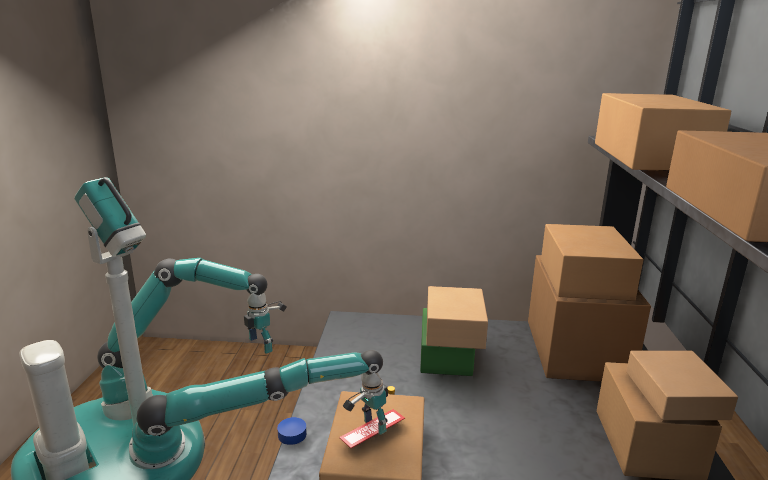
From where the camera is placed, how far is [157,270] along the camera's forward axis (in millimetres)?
1783

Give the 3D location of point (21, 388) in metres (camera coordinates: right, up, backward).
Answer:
(-1.893, -0.776, -2.888)

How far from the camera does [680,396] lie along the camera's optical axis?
166.8 cm

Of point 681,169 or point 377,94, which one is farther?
point 377,94

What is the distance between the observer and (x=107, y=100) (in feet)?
10.99

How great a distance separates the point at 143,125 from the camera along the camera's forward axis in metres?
3.39

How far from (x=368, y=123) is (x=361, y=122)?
0.137 ft

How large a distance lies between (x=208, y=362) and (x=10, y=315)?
3.928 ft

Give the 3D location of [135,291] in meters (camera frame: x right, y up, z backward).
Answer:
(-1.794, -0.372, -3.991)

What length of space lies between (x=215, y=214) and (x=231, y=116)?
0.65 m

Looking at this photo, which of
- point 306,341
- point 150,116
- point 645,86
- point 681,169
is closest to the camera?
point 681,169

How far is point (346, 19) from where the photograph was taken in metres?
3.07

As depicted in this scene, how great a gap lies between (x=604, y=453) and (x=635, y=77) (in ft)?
6.89

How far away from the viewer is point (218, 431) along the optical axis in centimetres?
301.6

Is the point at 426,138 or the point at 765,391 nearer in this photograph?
the point at 765,391

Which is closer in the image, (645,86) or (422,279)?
(645,86)

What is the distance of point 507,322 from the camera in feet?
8.95

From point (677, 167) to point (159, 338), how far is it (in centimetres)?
346.3

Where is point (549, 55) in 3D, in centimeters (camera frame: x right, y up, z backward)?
(91.3, 101.8, -305.0)

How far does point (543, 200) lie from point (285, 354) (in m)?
1.96

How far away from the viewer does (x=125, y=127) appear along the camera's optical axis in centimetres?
340.0

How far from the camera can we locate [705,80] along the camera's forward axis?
230.6 cm

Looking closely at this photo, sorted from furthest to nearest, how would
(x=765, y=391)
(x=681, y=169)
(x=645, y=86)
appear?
(x=645, y=86), (x=765, y=391), (x=681, y=169)
